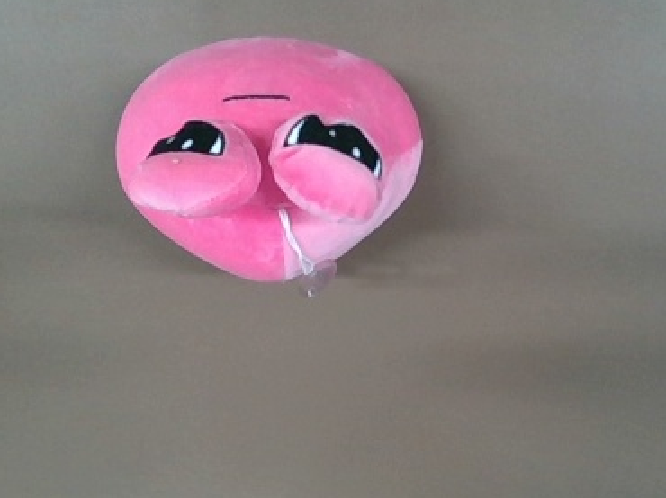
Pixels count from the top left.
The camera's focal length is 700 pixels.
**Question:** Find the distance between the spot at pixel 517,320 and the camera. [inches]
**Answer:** 21.0 inches

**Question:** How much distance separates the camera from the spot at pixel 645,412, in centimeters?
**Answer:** 54.6 centimeters

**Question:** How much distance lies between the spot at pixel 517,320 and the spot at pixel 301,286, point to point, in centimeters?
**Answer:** 16.8 centimeters

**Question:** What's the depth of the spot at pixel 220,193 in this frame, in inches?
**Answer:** 12.2 inches

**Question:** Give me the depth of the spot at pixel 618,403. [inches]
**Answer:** 21.5 inches

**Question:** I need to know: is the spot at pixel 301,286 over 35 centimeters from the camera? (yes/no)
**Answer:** Yes

